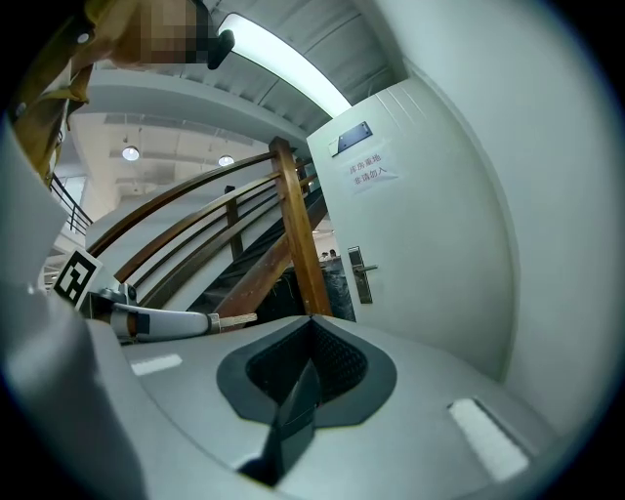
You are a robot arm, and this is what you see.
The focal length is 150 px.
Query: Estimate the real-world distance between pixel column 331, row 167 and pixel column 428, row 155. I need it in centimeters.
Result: 53.5 centimeters.
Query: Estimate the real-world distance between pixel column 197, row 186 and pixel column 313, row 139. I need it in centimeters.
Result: 80.4 centimeters.
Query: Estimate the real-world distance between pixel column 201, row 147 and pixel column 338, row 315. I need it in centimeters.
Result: 316.9 centimeters.
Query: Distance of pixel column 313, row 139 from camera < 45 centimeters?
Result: No.
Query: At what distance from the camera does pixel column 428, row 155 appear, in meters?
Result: 0.517 meters.
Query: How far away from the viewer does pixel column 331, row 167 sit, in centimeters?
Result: 83.7 centimeters.
